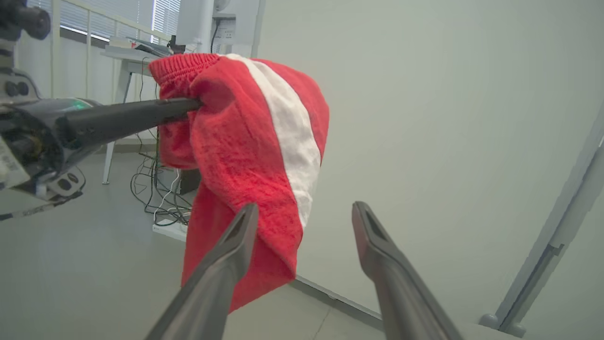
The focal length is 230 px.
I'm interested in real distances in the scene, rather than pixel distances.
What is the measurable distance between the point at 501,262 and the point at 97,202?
181.1cm

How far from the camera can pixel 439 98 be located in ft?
1.94

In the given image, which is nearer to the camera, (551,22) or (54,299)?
(551,22)

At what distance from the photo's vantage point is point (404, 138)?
642 millimetres

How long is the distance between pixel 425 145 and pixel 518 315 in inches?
21.26

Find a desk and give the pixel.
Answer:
(127, 51)

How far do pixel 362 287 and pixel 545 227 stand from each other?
526mm

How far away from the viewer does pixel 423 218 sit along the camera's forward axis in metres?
0.66

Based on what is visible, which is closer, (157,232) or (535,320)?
(535,320)

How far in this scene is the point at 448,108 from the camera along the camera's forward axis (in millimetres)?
590

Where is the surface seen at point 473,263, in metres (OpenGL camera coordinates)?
(0.487, -0.264, -0.635)

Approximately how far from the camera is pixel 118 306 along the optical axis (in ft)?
2.22

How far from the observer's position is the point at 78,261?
32.27 inches

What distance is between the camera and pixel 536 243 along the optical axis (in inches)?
22.51

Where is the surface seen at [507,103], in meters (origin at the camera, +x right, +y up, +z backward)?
(0.502, 0.162, -0.543)

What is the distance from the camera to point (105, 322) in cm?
61.9

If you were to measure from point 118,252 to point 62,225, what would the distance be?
1.199 ft

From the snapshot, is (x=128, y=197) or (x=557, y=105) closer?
(x=557, y=105)
